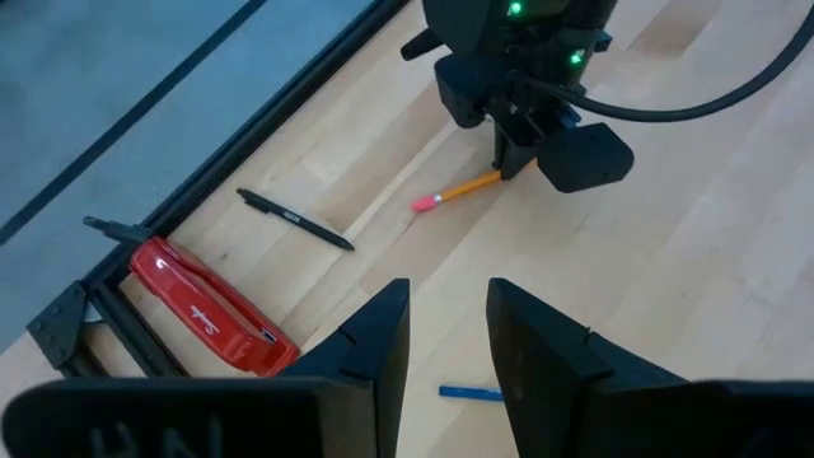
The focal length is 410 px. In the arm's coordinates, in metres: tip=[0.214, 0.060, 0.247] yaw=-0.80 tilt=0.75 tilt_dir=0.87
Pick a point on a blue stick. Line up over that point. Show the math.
Blue stick: at (471, 393)
Going straight down, the gripper lands at: (451, 373)
Gap right in the picture ≈ 0.016 m
Gap up in the picture ≈ -0.017 m
Picture right, in the arm's axes = (cos(yaw), sin(yaw)) = (cos(-0.80), sin(-0.80)) = (0.697, -0.717)
Picture up, in the arm's axes = (-sin(yaw), cos(yaw)) = (0.717, 0.697)
Move = gap right · picture right + gap up · picture up = 0.016 · (0.697, -0.717) + (-0.017) · (0.717, 0.697) = (-0.001, -0.023) m
New position = tip + move = (0.214, 0.060) + (-0.001, -0.023) = (0.213, 0.037) m
Length of the move = √((-0.001)² + (-0.023)²) = 0.023 m
Lined up to begin with (within 0.02 m)? 0.023 ≥ 0.02, so no
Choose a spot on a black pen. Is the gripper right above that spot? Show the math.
Black pen: at (295, 220)
Going straight down, the gripper lands at: (451, 373)
Gap right in the picture ≈ -0.151 m
Gap up in the picture ≈ 0.146 m
Picture right, in the arm's axes = (cos(yaw), sin(yaw)) = (cos(-0.80), sin(-0.80)) = (0.697, -0.717)
Picture up, in the arm's axes = (-sin(yaw), cos(yaw)) = (0.717, 0.697)
Move = gap right · picture right + gap up · picture up = -0.151 · (0.697, -0.717) + 0.146 · (0.717, 0.697) = (-0.001, 0.210) m
New position = tip + move = (0.214, 0.060) + (-0.001, 0.210) = (0.213, 0.270) m
Length of the move = √((-0.001)² + 0.210²) = 0.210 m
Lined up (within 0.02 m)? 0.210 ≥ 0.02, so no
